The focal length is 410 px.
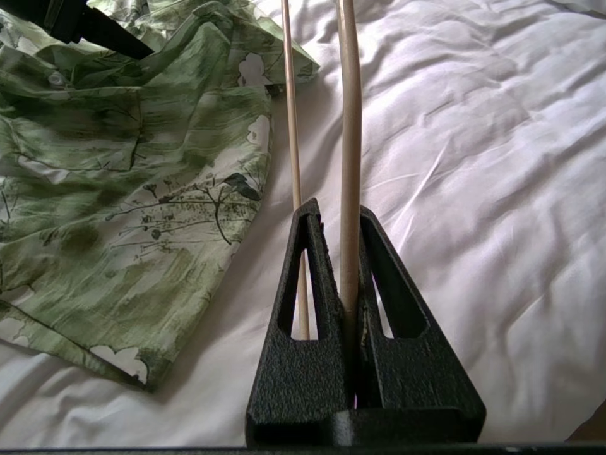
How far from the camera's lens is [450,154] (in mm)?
407

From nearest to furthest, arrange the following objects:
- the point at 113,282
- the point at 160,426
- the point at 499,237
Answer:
1. the point at 160,426
2. the point at 113,282
3. the point at 499,237

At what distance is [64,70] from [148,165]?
150mm

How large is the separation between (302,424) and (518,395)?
0.287 meters

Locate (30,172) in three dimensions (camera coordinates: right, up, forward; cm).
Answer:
(-23.8, 4.8, 35.1)

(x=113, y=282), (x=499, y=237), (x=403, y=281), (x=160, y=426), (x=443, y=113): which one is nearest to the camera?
(x=403, y=281)

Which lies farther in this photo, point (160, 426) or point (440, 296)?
point (440, 296)

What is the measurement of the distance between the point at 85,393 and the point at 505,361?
29.6 cm

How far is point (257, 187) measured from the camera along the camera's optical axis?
1.134ft

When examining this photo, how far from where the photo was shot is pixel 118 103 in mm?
402

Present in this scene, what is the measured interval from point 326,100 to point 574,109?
0.936ft

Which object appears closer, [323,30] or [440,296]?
[440,296]

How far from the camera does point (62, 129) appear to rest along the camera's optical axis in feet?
1.294

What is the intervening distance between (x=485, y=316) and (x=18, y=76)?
1.521 ft

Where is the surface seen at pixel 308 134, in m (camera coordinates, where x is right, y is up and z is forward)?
(0.006, 0.094, 0.411)

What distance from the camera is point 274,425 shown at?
0.067 m

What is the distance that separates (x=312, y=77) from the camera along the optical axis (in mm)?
448

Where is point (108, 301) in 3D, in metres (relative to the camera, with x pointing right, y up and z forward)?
(-0.142, -0.053, 0.293)

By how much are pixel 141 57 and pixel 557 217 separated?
0.426m

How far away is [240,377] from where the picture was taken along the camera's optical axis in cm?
27.8

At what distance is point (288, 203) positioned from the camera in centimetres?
36.1

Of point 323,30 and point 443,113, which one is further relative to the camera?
point 323,30

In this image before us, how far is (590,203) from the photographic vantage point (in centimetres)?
38.3
